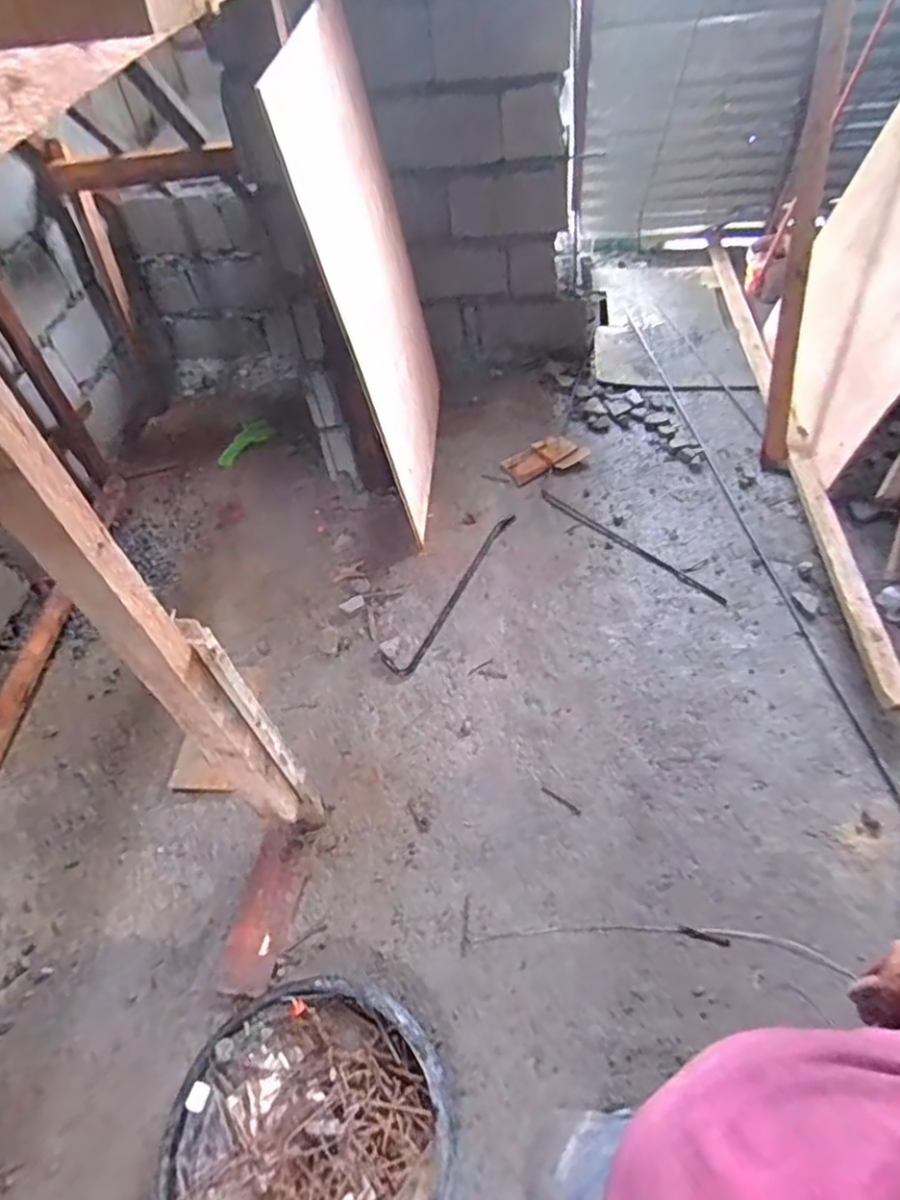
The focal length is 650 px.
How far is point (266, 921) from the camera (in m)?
1.39
